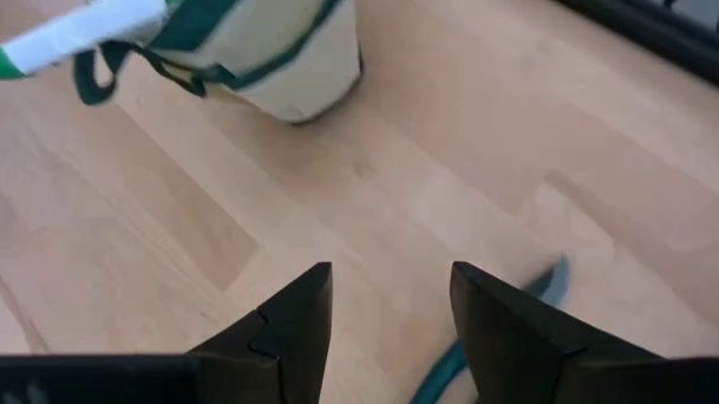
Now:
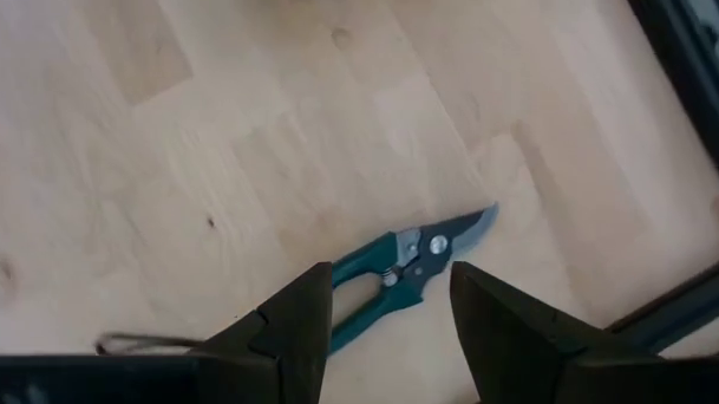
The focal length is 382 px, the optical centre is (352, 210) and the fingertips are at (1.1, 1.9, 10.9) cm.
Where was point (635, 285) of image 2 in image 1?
out of view
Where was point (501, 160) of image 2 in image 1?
[548, 211]
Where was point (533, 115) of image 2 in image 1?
[562, 160]
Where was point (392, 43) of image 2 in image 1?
[408, 157]
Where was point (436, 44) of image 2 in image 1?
[450, 144]
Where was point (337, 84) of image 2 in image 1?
[374, 209]
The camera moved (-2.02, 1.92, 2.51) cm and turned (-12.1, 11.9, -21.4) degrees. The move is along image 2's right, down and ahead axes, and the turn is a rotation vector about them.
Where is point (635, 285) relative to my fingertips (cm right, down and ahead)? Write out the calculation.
Match in image 1: out of view, so can't triangulate
Estimated depth ≈ 26.1 cm
Right of the camera ≈ 19.6 cm
Down from the camera ≈ 5.2 cm
From the fingertips = (right, down, depth) - fingertips = (19.6, 5.2, 26.1) - (1.1, 1.9, 10.9) = (18.5, 3.3, 15.2) cm
Would closing now pinch that exact spot? no
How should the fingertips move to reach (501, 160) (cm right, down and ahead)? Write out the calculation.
Match in image 1: (548, 211)
Lens distortion: small
Corrected for the turn = (548, 211) rotated by (12.1, -11.9, 21.4) degrees = (460, 187)
Disparity in x = 460 - 501 = -41 px
Pixels from centre = 460 - 352 = 108 px
Depth = (focal length · move right - pixels from centre · move ahead) / disparity = (382 · (-2.02) - 108 · 2.51) / (-41) = (-771.64 - 271.08) / (-41) = -1042.72 / (-41) = 25.4 cm
Right of the camera = (x - centre x) · depth / focal length = (501 - 352) · 25.4 / 382 = 9.9 cm
Down from the camera = (y - centre y) · depth / focal length = (160 - 210) · 25.4 / 382 = -3.3 cm
From the fingertips = (right, down, depth) - fingertips = (9.9, -3.3, 25.4) - (1.1, 1.9, 10.9) = (8.8, -5.2, 14.5) cm
Would closing now pinch that exact spot? no
